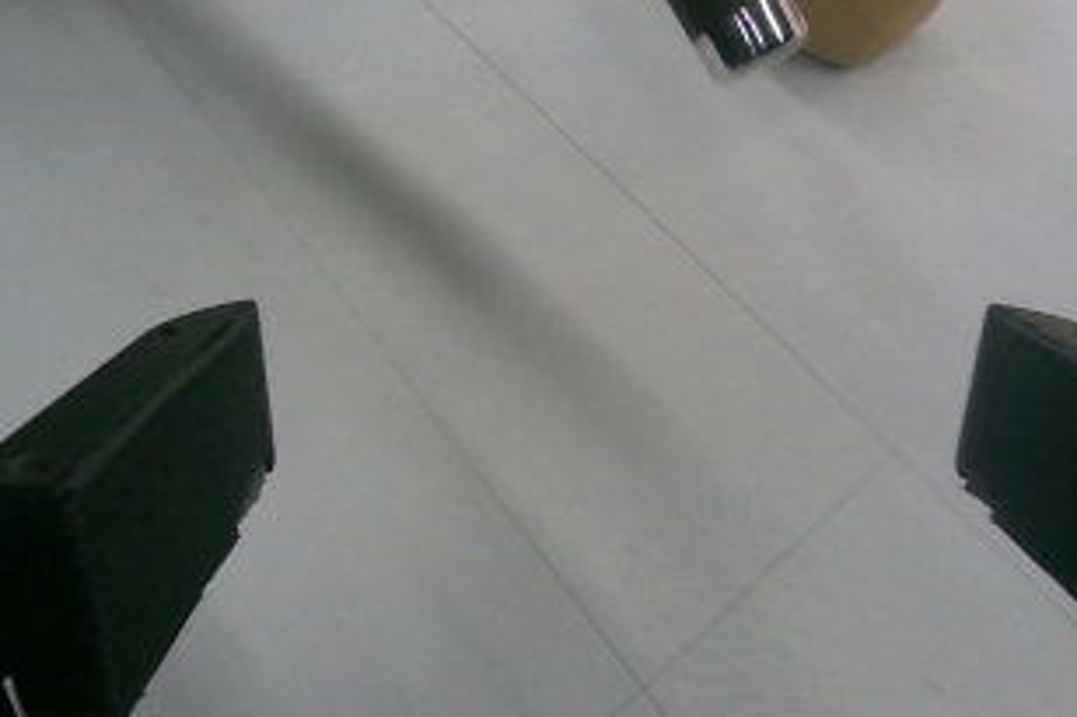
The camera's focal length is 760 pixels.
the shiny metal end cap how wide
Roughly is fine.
1 cm

